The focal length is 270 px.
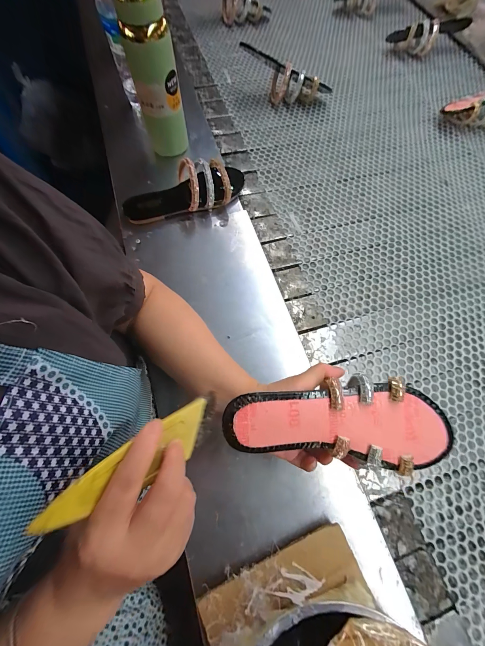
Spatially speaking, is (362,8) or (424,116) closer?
(424,116)

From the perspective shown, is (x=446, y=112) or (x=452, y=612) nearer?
(x=452, y=612)

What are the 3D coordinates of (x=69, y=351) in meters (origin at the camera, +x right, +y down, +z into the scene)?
(-0.138, 0.022, 0.214)

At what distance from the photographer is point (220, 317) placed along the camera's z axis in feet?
1.473

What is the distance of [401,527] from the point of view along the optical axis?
365 mm

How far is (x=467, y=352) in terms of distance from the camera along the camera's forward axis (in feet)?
1.507

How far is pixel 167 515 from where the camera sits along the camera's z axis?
0.183 metres

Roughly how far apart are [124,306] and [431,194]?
0.700 m

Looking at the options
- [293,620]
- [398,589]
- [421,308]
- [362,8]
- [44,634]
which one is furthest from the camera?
[362,8]

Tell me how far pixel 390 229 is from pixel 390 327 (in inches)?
9.02

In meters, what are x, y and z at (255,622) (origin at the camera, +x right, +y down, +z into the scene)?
(0.014, 0.332, 0.299)

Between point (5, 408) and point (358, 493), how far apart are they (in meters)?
0.402

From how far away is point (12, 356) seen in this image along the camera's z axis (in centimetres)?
17.4

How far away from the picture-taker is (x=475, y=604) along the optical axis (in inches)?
13.20

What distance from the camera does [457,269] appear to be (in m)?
0.519

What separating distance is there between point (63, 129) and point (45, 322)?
1.685 m

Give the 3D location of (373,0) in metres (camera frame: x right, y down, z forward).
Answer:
(0.421, -1.039, 0.866)

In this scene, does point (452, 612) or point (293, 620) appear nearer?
point (293, 620)

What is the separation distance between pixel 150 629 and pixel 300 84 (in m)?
1.077

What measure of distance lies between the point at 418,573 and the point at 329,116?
0.926 metres

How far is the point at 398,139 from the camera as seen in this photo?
0.672 metres

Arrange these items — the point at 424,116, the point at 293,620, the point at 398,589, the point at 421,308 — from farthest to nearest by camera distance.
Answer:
the point at 424,116, the point at 421,308, the point at 398,589, the point at 293,620

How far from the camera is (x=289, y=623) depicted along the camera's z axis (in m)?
0.256
